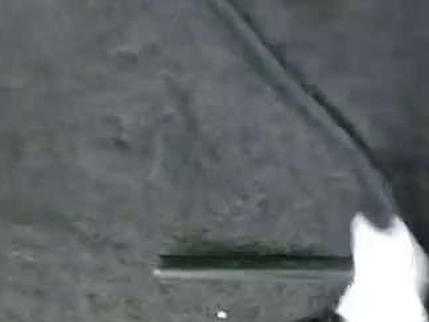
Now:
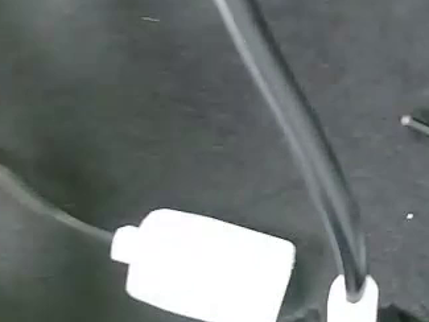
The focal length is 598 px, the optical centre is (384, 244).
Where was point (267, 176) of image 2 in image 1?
[3, 293]
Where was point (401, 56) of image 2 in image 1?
[107, 125]
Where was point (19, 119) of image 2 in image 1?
out of view
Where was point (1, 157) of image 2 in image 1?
out of view
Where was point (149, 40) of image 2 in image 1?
out of view
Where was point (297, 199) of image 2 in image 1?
[63, 314]
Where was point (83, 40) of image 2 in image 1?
out of view
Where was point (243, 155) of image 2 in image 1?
out of view
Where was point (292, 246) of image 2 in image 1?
out of view
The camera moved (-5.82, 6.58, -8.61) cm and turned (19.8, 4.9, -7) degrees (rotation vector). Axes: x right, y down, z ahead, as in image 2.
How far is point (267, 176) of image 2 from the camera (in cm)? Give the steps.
In image 1: (3, 293)
Lens distortion: small
With the camera's turn undone = (3, 293) rotated by (-19.8, -4.9, 7) degrees = (-127, 467)
Parallax in x = -127 - 267 = -394 px
Pixels from centre = -127 - 384 = -511 px
Depth = (focal length * move right - pixels from centre * move ahead) / parallax = (598 * (-5.82) - (-511) * (-8.61)) / (-394) = (-3480.36 - 4399.71) / (-394) = -7880.07 / (-394) = 20.0 cm
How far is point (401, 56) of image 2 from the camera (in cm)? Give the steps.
In image 1: (107, 125)
Lens distortion: small
With the camera's turn undone = (107, 125) rotated by (-19.8, -4.9, 7) degrees = (52, 296)
Parallax in x = 52 - 401 = -349 px
Pixels from centre = 52 - 384 = -332 px
Depth = (focal length * move right - pixels from centre * move ahead) / parallax = (598 * (-5.82) - (-332) * (-8.61)) / (-349) = (-3480.36 - 2858.52) / (-349) = -6338.88 / (-349) = 18.2 cm
